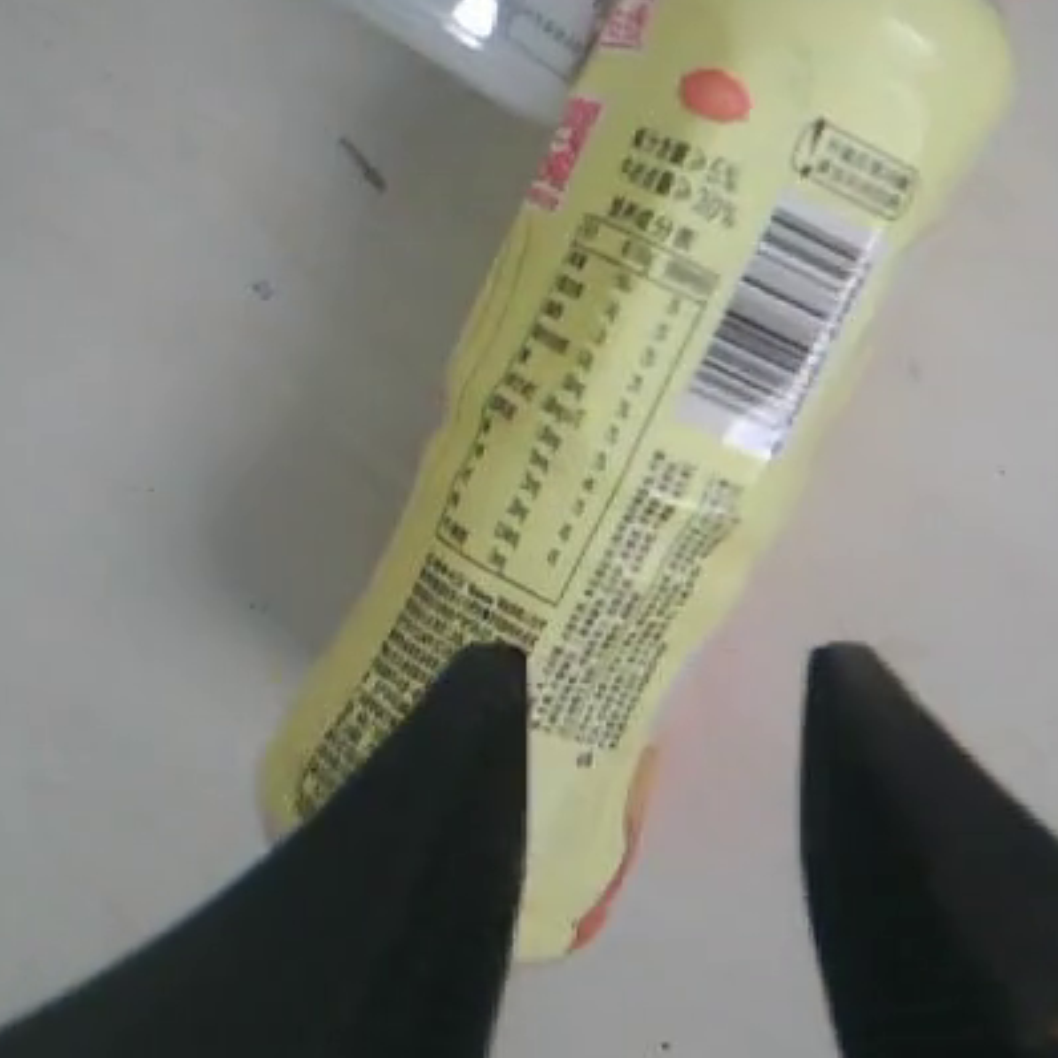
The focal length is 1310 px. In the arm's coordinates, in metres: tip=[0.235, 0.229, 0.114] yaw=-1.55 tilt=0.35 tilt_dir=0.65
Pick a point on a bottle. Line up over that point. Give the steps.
Bottle: pixel (798, 81)
Where the gripper would land: (777, 553)
Gap right in the image ≈ 0.002 m
Gap up in the image ≈ 0.072 m
Image right, in the arm's axes = (cos(yaw), sin(yaw)) = (cos(-1.55), sin(-1.55)) = (0.021, -1.000)
Image up, in the arm's axes = (-sin(yaw), cos(yaw)) = (1.000, 0.021)
Move = gap right × image right + gap up × image up = 0.002 × (0.021, -1.000) + 0.072 × (1.000, 0.021) = (0.072, 0.000) m
Goal = tip + move = (0.235, 0.229) + (0.072, 0.000) = (0.307, 0.229) m
Length of the move = √(0.072² + 0.000²) = 0.072 m
Lined up already (within 0.02 m)? 0.072 ≥ 0.02, so no
